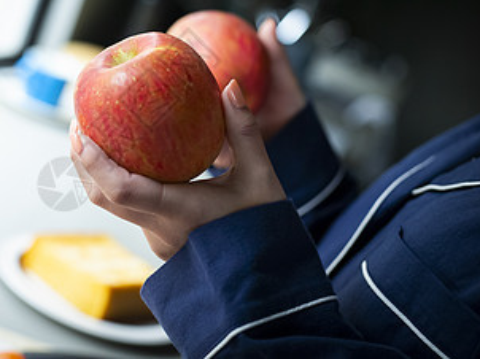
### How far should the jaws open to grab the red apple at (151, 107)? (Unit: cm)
about 9.1 centimeters

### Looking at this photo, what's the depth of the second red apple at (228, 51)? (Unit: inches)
about 28.3 inches

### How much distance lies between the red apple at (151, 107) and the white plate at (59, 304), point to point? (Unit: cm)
about 28.5 centimeters

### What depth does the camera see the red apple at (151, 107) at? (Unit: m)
about 0.593 meters

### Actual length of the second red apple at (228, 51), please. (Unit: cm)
about 7.9 centimeters

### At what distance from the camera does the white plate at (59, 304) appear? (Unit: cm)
about 82.2 centimeters

